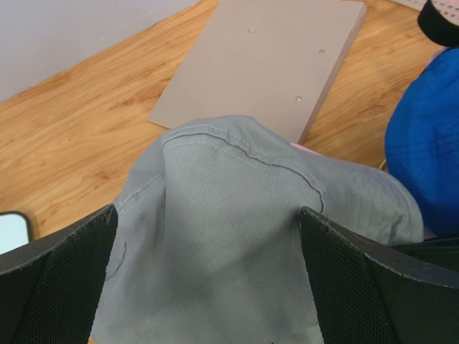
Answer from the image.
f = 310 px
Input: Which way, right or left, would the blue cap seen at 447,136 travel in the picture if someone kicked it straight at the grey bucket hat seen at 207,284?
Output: Left.
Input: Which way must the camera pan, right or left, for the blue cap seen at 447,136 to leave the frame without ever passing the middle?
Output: Left.
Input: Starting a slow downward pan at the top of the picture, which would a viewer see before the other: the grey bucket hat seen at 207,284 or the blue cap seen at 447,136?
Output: The blue cap.
